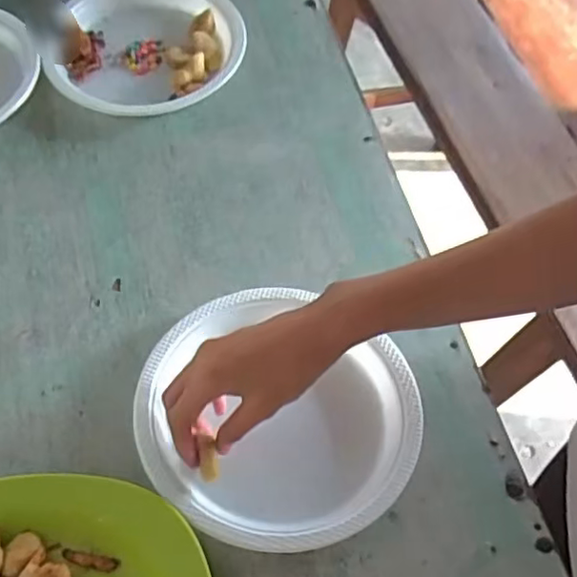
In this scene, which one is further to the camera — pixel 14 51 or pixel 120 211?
pixel 14 51

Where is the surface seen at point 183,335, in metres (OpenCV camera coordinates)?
(-0.083, 0.037, 0.468)

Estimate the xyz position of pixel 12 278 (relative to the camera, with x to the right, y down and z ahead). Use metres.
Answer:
(-0.243, -0.010, 0.508)

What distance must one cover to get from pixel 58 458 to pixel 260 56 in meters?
0.47

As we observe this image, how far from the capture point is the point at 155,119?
60.6cm

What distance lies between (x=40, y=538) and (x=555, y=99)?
1.00m

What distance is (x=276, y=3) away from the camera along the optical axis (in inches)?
29.18

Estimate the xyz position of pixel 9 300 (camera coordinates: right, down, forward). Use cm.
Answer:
(-24.1, 0.9, 49.5)

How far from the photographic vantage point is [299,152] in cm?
62.2

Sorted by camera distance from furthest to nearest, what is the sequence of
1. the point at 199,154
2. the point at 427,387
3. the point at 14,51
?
the point at 14,51
the point at 199,154
the point at 427,387

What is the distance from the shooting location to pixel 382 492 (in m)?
0.41

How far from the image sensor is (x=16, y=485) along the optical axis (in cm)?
38.2

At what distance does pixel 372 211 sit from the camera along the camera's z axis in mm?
581

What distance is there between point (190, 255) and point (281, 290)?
9.7 centimetres

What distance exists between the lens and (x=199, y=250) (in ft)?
1.78

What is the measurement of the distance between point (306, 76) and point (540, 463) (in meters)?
0.94

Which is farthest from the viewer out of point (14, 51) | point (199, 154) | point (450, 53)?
point (450, 53)

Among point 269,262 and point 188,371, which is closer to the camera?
point 188,371

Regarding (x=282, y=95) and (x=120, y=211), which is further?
(x=282, y=95)

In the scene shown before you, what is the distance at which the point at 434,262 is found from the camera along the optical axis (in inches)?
14.79

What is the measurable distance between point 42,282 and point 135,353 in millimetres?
112

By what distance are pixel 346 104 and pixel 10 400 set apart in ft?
1.42

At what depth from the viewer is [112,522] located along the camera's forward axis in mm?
382
